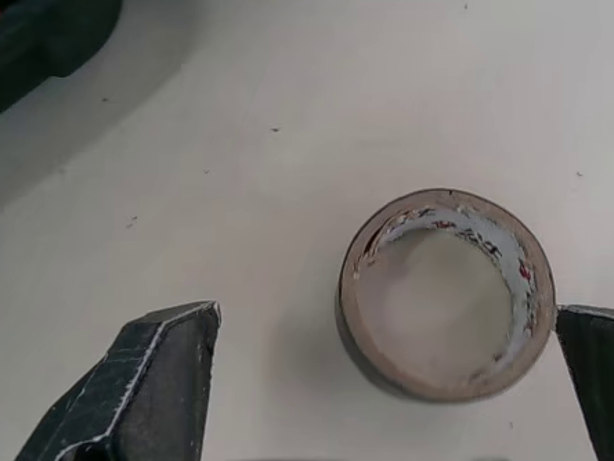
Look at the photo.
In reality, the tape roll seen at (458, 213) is 53 millimetres wide.
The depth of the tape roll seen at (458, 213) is 140 millimetres.
